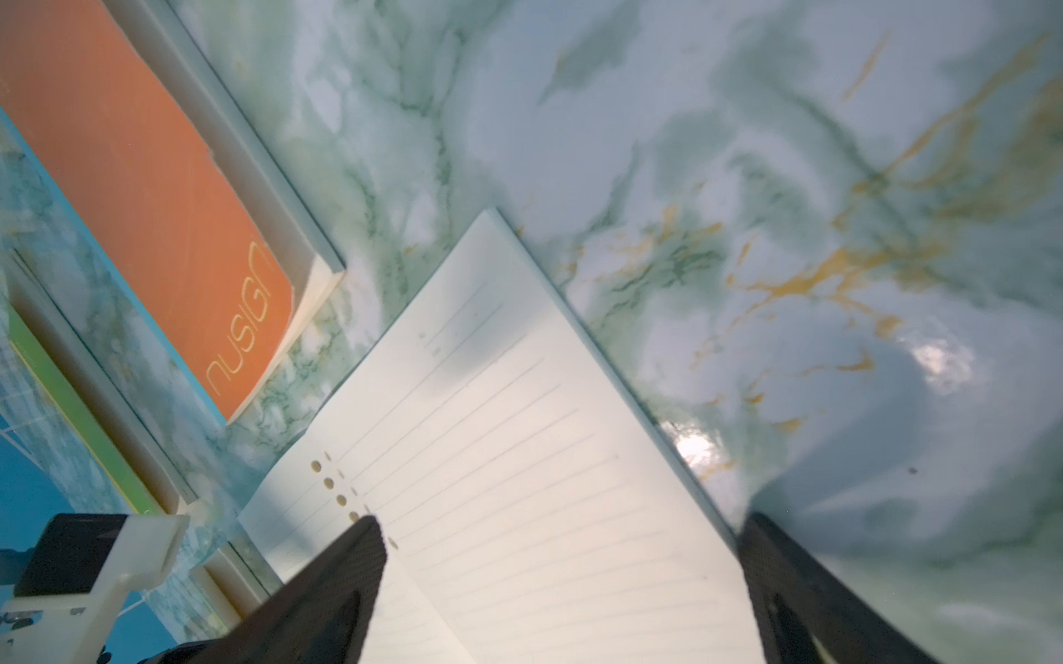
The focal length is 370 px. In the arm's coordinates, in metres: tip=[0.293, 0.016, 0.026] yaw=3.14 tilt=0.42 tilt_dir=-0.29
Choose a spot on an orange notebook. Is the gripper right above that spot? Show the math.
Orange notebook: at (108, 134)
Going straight down, the gripper lands at: (575, 482)
Gap right in the image ≈ -0.200 m
Gap up in the image ≈ 0.096 m
Image right, in the arm's axes = (cos(yaw), sin(yaw)) = (cos(3.14), sin(3.14)) = (-1.000, 0.002)
Image up, in the arm's axes = (-sin(yaw), cos(yaw)) = (-0.002, -1.000)
Move = gap right × image right + gap up × image up = -0.200 × (-1.000, 0.002) + 0.096 × (-0.002, -1.000) = (0.200, -0.096) m
New position = tip + move = (0.293, 0.016) + (0.200, -0.096) = (0.493, -0.080) m
Distance to move = √(0.200² + (-0.096)²) = 0.222 m
Lined up (within 0.02 m)? 0.222 ≥ 0.02, so no
